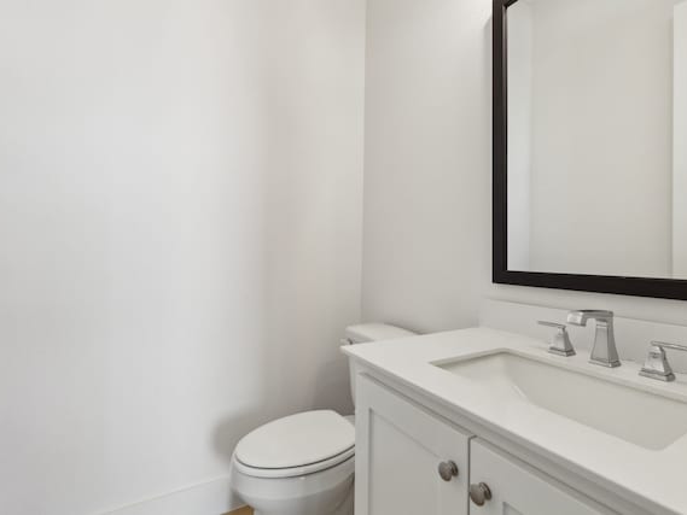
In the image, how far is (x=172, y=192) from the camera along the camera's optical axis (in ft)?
4.66

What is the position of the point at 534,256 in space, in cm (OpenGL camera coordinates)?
(56, 0, -106)

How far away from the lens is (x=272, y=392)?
161cm

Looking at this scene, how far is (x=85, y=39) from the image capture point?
4.20 ft

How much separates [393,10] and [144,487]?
2196mm

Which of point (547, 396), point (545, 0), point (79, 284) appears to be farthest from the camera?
point (79, 284)

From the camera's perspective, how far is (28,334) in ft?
4.01

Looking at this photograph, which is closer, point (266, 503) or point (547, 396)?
point (547, 396)

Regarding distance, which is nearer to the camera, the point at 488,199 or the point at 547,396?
the point at 547,396

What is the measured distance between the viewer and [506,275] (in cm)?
110

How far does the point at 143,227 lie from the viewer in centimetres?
137

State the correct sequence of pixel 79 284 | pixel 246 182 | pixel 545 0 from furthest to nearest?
pixel 246 182, pixel 79 284, pixel 545 0

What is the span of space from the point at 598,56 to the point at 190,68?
1.36 m

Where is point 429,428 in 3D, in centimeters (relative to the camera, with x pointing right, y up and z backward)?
(16, -32, -68)

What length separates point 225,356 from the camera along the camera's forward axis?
1.52m

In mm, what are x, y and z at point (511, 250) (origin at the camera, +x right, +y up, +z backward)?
(511, 22, -1108)

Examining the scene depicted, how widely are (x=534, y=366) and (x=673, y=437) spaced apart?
0.91 feet

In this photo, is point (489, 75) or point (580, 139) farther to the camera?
point (489, 75)

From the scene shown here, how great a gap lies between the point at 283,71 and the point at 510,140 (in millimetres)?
1027

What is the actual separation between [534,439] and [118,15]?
1.72 meters

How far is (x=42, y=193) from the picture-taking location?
124cm

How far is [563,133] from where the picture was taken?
100cm

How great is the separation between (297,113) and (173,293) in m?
0.93
